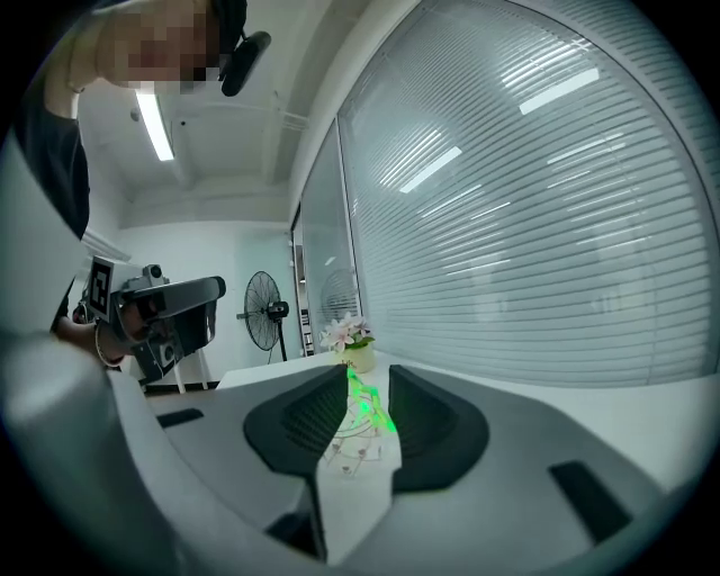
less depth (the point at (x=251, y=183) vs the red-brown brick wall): Not in frame.
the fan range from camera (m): 1.4
